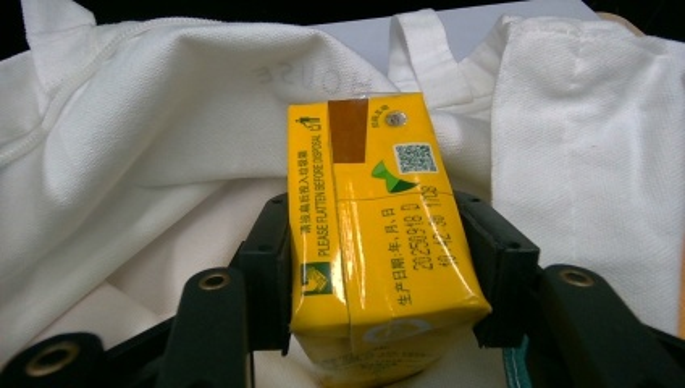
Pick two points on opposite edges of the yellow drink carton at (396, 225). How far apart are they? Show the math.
Physical span ~ 3.6 cm
Edges: (293, 259), (456, 207)
Span in pixels = sqrt((456 - 293)**2 + (259 - 207)**2) = 171 px
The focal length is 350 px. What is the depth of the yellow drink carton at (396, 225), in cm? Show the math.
Distance = focal length * physical span / span in pixels = 350 * 3.6 / 171 = 7.4 cm
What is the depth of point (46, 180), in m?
0.12
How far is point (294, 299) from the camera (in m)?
0.07
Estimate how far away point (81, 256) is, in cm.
14.4
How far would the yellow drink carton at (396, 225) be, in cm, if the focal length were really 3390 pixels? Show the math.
Distance = focal length * physical span / span in pixels = 3390 * 3.6 / 171 = 71.4 cm
